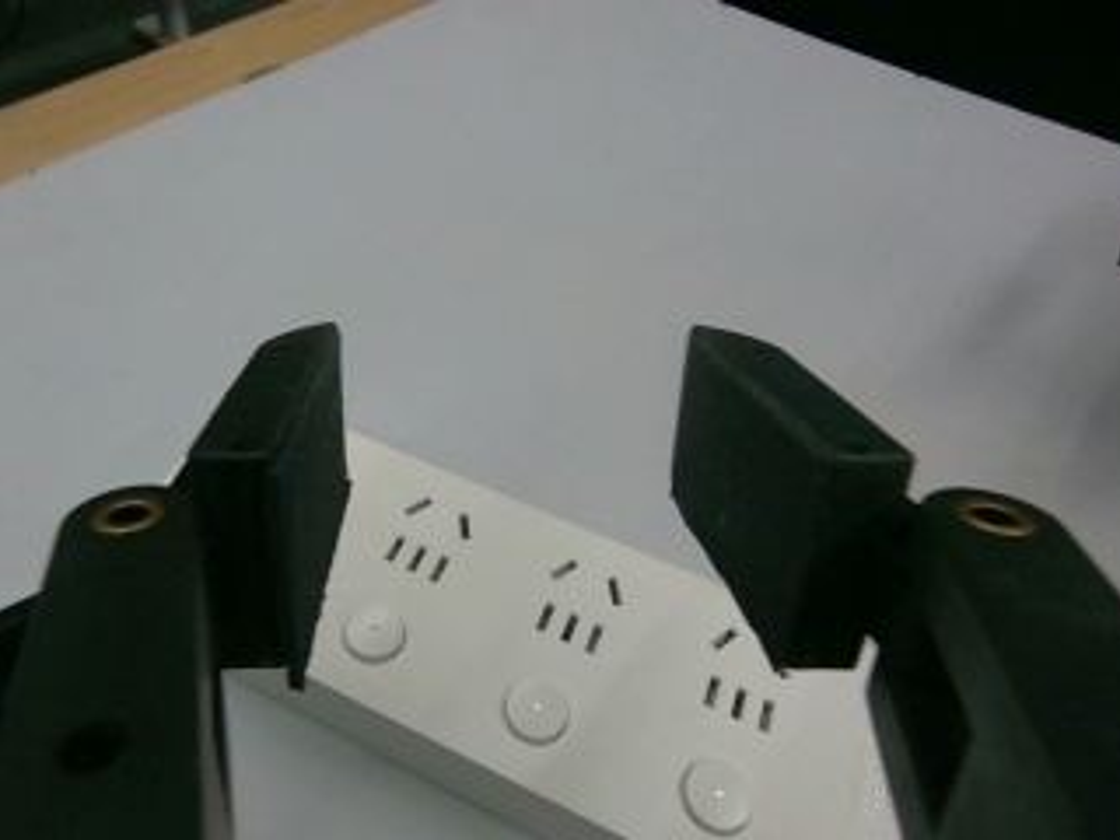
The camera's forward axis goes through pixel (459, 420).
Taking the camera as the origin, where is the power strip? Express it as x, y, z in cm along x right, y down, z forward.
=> (1.9, 5.8, 18.1)
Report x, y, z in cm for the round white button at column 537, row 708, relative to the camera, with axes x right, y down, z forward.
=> (1.8, 6.6, 17.4)
